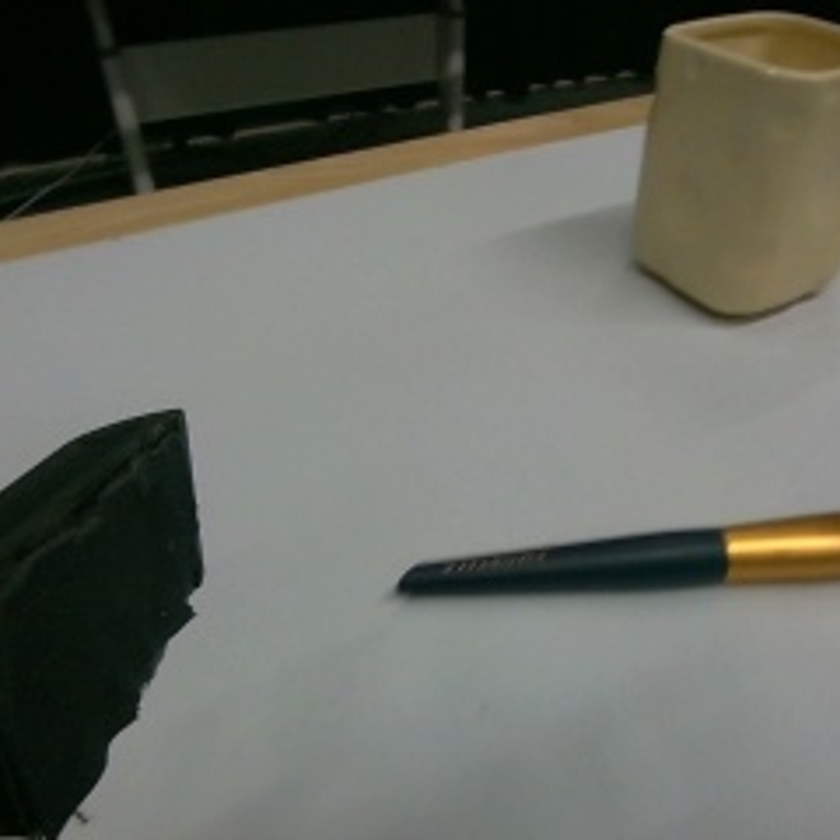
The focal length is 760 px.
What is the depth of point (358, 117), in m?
2.242
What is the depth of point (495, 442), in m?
0.285
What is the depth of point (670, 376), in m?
0.320
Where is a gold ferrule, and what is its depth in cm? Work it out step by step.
Pixel: (817, 547)
Edges: (797, 519), (802, 578)
Apparent size = √((802 - 797)² + (578 - 519)²) = 59 px
Real size ≈ 1.8 cm
Depth = focal length × real size / apparent size = 760 × 1.8 / 59 = 23.2 cm
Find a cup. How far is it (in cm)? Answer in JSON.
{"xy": [782, 85], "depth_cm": 28.1}
